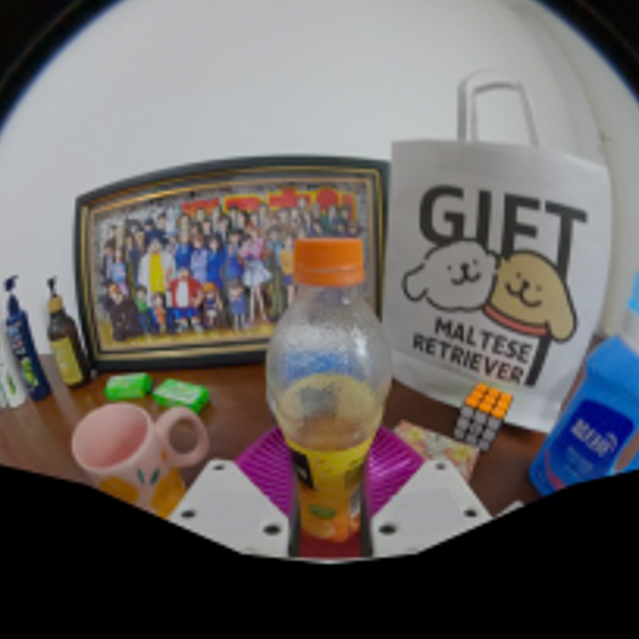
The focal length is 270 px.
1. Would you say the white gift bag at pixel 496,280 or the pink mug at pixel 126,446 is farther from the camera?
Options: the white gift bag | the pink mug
the white gift bag
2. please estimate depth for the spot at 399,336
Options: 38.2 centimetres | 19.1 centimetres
38.2 centimetres
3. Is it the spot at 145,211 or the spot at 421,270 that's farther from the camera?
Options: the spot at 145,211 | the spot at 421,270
the spot at 145,211
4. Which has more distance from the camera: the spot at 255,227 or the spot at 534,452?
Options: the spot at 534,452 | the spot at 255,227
the spot at 255,227
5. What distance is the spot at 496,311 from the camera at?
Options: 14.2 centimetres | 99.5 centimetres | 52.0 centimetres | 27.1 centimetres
27.1 centimetres
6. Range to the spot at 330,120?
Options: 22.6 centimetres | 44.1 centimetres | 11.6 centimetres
44.1 centimetres
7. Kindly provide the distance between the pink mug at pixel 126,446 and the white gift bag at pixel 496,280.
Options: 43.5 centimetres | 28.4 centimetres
43.5 centimetres
